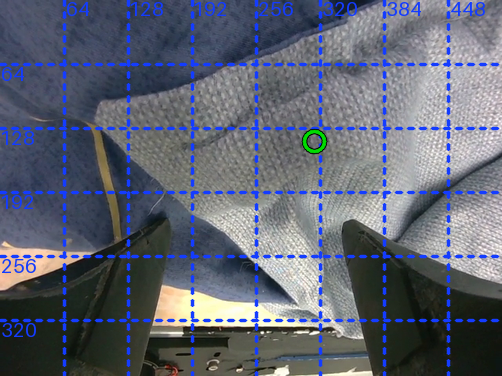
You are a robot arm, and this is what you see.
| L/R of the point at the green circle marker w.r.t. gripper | Right. |
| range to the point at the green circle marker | 10.6 cm. |
